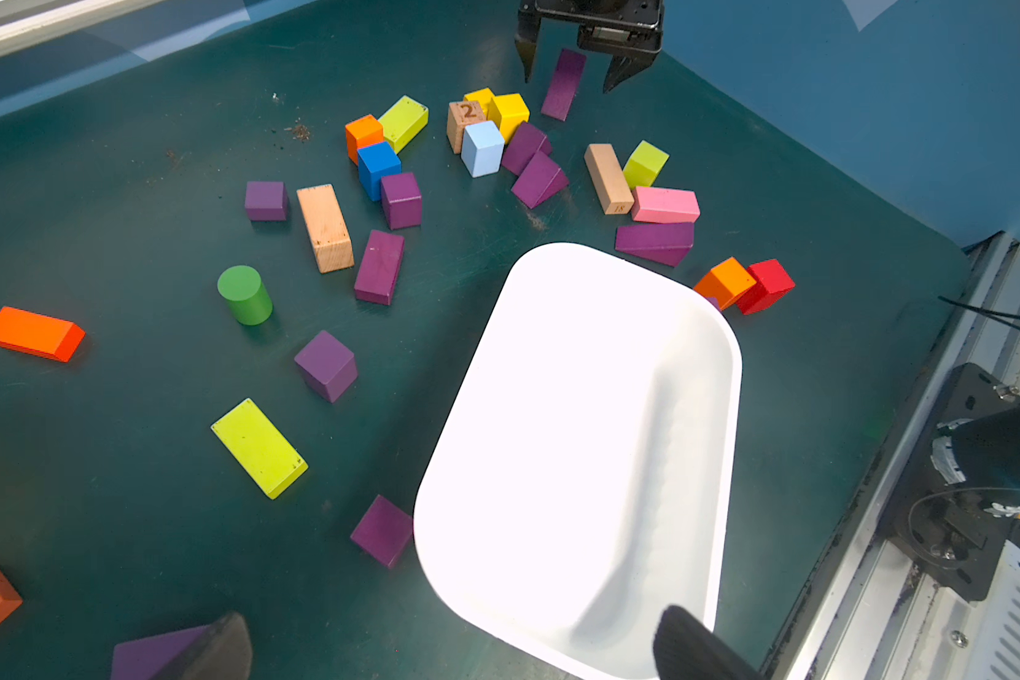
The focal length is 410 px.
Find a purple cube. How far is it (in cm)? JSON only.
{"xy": [381, 533], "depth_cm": 24.1}
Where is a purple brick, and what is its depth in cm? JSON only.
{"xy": [377, 274], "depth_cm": 32.6}
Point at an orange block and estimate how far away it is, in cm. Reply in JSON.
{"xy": [34, 333], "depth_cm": 27.9}
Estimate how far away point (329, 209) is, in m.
0.33
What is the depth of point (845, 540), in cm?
30.0
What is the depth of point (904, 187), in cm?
45.4
